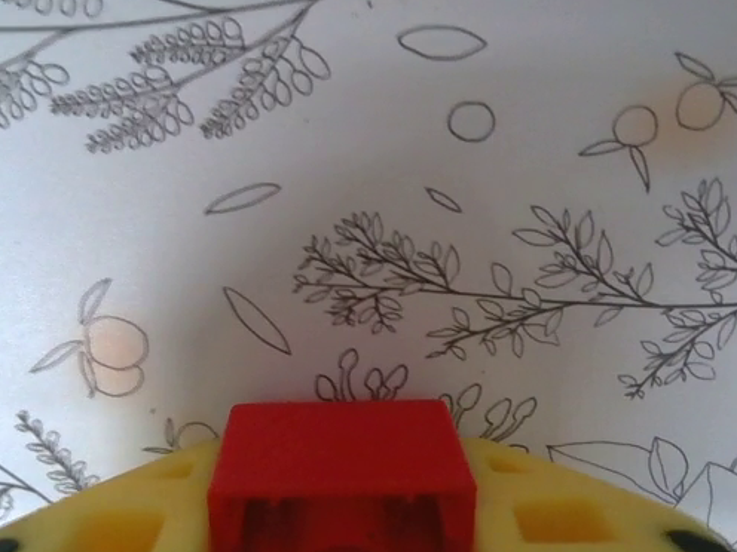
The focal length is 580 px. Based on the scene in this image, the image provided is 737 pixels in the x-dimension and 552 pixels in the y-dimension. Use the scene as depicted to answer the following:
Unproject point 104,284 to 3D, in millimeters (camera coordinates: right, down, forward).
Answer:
(-38, 1, 82)

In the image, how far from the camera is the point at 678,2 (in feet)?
0.25

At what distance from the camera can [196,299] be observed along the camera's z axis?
8.4 cm

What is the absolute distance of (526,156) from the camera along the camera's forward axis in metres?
0.08

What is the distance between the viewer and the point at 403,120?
0.08 metres

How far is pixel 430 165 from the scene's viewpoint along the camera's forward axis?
80 millimetres

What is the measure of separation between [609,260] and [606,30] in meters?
0.03

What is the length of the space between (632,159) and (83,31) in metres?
0.08

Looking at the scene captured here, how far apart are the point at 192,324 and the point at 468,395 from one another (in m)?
0.04

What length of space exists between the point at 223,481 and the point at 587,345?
5.7cm

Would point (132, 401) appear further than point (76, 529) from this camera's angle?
Yes

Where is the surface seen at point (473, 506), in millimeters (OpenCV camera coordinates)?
(13, 28, 73)

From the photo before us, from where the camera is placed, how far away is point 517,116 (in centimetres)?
7.9

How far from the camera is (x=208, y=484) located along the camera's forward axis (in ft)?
0.25

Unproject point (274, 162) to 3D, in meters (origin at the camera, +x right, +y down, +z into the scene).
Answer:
(-0.013, -0.016, 0.079)

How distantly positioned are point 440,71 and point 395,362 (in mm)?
43

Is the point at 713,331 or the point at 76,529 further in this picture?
the point at 713,331

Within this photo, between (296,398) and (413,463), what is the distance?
2.4cm

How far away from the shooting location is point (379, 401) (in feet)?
0.30

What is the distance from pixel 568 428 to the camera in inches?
3.79
